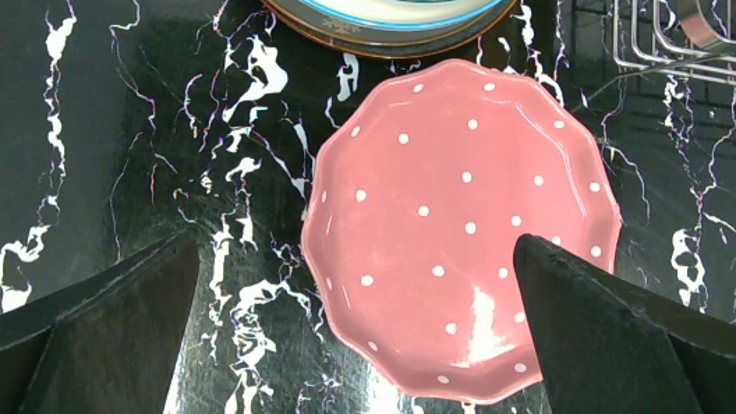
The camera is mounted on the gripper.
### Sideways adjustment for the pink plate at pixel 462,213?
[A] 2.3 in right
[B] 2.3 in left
A

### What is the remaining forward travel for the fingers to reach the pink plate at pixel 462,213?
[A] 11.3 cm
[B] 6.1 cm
A

